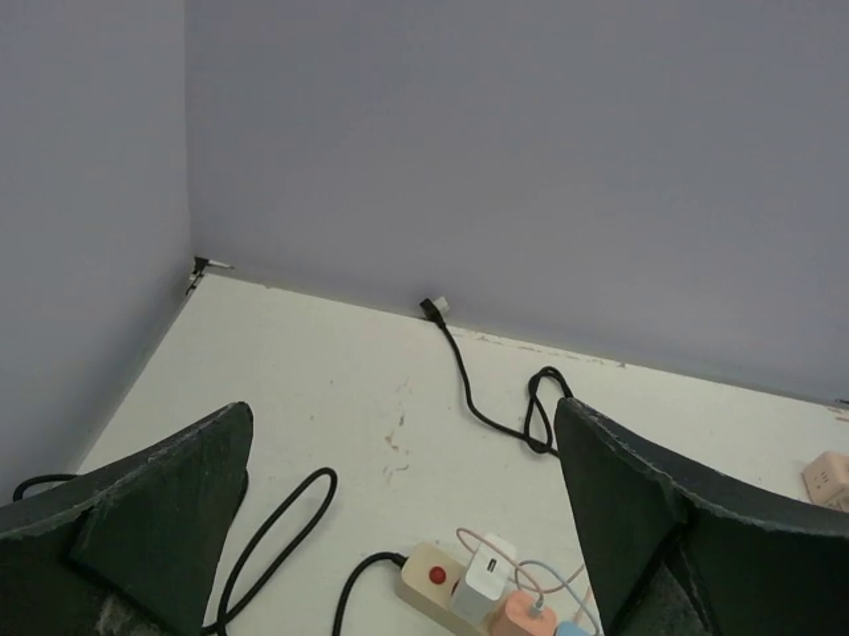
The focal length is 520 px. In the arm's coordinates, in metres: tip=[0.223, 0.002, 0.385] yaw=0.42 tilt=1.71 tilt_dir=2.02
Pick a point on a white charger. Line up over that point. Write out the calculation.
White charger: at (475, 596)
Where the gripper would land: below the image
Gap right in the image ~ 0.119 m
Gap up in the image ~ 0.076 m
Image right, in the arm's axes = (cos(yaw), sin(yaw)) = (cos(0.42), sin(0.42)) = (0.913, 0.408)
Image up, in the arm's axes = (-sin(yaw), cos(yaw)) = (-0.408, 0.913)
Move = gap right * image right + gap up * image up = 0.119 * (0.913, 0.408) + 0.076 * (-0.408, 0.913) = (0.078, 0.118) m
New position = tip + move = (0.223, 0.002) + (0.078, 0.118) = (0.301, 0.120) m
Distance to move = sqrt(0.078**2 + 0.118**2) = 0.141 m
Already lined up (within 0.02 m)? 0.141 >= 0.02, so no
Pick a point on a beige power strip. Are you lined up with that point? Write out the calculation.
Beige power strip: at (429, 579)
Where the gripper would land: below the image
Gap right in the image ~ 0.093 m
Gap up in the image ~ 0.107 m
Image right, in the arm's axes = (cos(yaw), sin(yaw)) = (cos(0.42), sin(0.42)) = (0.913, 0.408)
Image up, in the arm's axes = (-sin(yaw), cos(yaw)) = (-0.408, 0.913)
Move = gap right * image right + gap up * image up = 0.093 * (0.913, 0.408) + 0.107 * (-0.408, 0.913) = (0.041, 0.136) m
New position = tip + move = (0.223, 0.002) + (0.041, 0.136) = (0.264, 0.138) m
Distance to move = sqrt(0.041**2 + 0.136**2) = 0.142 m
Lined up (within 0.02 m)? 0.142 >= 0.02, so no
